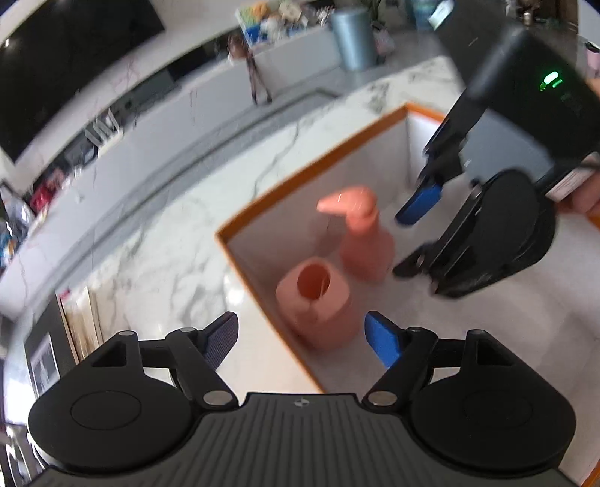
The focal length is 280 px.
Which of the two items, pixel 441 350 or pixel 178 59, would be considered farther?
pixel 178 59

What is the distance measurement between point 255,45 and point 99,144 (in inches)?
43.00

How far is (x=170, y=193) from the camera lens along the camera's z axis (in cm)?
120.6

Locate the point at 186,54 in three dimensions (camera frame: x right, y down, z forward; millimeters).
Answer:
(-677, -1158, 1259)

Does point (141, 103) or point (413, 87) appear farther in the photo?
point (141, 103)

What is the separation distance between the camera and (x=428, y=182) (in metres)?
0.191

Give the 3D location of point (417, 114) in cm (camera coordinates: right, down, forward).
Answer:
(10.9, -12.7, 22.3)

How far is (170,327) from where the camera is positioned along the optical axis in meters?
0.309

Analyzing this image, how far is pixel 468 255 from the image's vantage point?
124mm

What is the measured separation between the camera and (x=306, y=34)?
1.284 m

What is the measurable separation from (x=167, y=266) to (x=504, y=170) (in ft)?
1.293

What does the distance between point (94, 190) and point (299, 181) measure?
5.072 feet

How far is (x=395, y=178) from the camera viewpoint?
0.930 ft

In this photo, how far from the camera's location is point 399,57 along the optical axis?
1408mm

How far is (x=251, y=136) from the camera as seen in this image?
1.259 m

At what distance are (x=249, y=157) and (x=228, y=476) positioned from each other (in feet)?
1.528

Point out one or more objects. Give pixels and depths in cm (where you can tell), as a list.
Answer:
- grey bin (353, 38): 123.9 cm
- cup (319, 304)

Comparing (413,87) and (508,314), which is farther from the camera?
(413,87)
